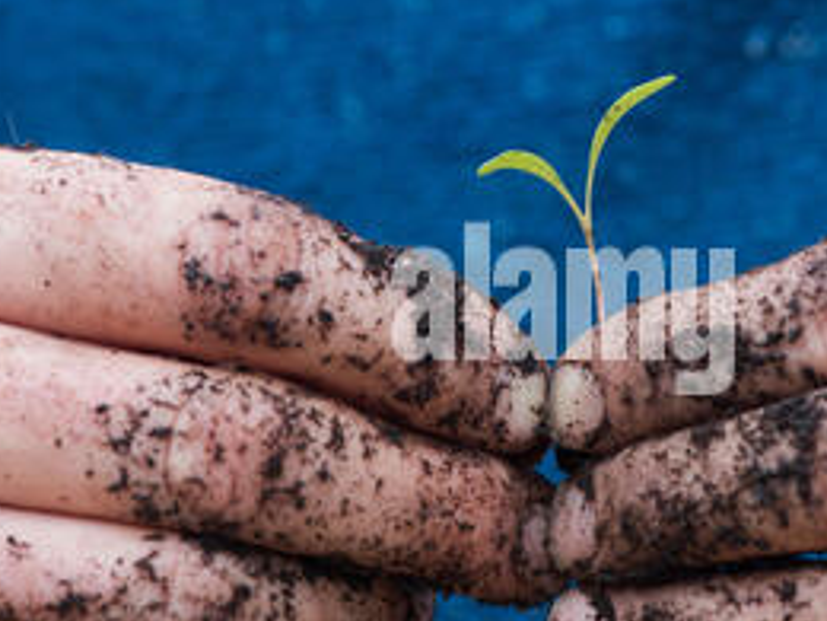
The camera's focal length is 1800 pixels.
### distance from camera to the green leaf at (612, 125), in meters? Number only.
0.216

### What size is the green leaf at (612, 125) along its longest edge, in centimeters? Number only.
1.8

